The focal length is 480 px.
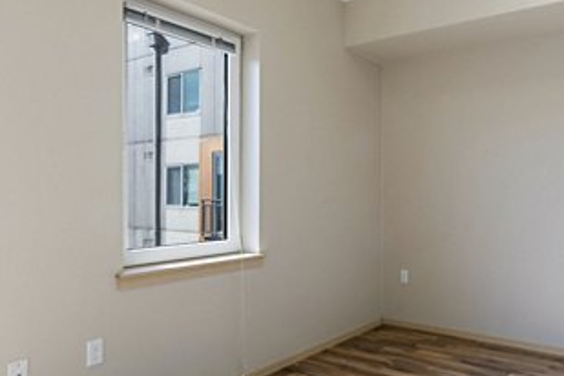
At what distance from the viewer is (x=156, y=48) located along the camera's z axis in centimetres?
271

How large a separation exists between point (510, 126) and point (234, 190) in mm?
2055

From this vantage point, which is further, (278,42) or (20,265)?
(278,42)

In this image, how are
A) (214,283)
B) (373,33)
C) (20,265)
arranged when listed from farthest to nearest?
(373,33), (214,283), (20,265)

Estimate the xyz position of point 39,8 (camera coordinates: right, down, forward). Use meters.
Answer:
(-0.95, -0.73, 2.13)

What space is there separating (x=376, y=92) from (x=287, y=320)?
2048 mm

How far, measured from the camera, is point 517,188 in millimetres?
3291

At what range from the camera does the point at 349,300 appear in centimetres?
373

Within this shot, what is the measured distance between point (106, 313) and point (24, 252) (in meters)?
0.45

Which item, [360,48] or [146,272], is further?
[360,48]

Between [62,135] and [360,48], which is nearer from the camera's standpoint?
[62,135]

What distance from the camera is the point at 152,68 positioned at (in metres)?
2.69

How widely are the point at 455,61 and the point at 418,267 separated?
1.71 m

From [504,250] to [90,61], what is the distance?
2.92 meters

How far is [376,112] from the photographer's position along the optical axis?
4.02 meters

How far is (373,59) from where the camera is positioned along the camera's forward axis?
12.9 feet

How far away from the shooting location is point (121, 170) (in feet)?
7.86

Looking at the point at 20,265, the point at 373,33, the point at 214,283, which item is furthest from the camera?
the point at 373,33

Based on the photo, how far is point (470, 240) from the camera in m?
3.55

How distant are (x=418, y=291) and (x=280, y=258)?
4.57 feet

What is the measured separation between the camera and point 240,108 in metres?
3.10

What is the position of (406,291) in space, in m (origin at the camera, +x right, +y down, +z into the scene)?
(1.08, 0.88, 3.93)

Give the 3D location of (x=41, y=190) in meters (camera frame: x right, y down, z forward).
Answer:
(-0.95, 0.01, 2.14)
